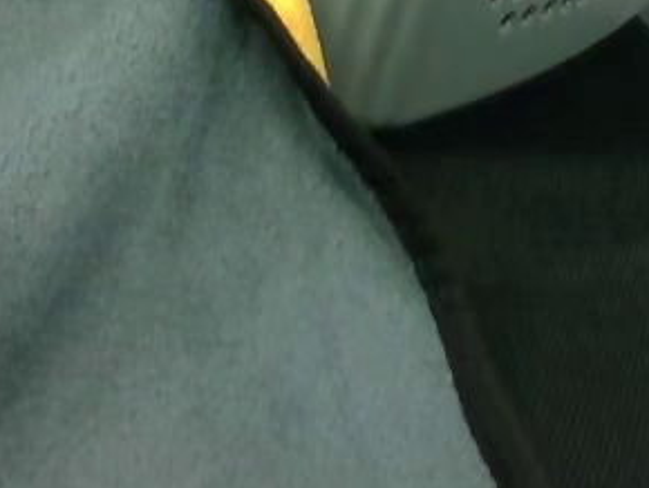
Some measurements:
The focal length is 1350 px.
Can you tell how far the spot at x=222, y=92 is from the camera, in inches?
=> 13
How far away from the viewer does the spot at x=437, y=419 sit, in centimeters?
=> 29
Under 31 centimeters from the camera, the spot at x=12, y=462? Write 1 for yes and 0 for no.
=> 1
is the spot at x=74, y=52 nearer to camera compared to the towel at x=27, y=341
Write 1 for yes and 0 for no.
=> 0
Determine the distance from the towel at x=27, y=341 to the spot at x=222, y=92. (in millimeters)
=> 93
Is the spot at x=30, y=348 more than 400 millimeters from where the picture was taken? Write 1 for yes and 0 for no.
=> 0
